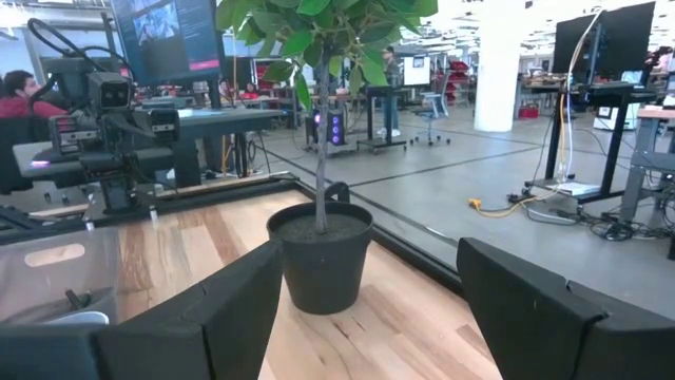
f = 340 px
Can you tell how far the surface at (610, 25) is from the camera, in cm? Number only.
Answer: 248
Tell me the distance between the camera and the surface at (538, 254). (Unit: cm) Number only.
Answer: 223
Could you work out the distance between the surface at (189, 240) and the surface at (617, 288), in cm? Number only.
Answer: 224
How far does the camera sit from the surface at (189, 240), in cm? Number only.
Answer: 59
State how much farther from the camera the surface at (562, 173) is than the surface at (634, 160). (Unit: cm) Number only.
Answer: 80
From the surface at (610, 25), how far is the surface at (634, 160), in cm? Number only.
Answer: 100
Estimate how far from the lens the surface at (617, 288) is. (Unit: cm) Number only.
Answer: 186
